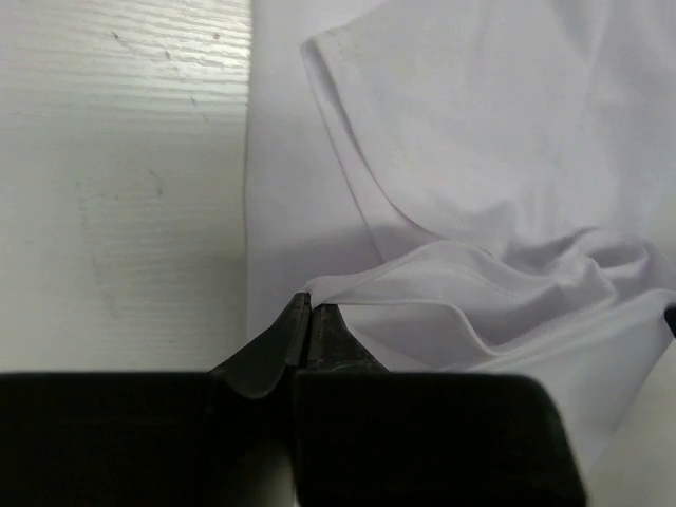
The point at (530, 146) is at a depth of 20.2 cm.
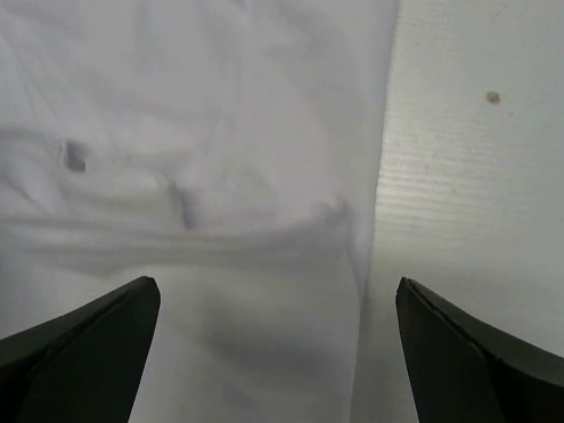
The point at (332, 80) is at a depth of 22.0 cm.
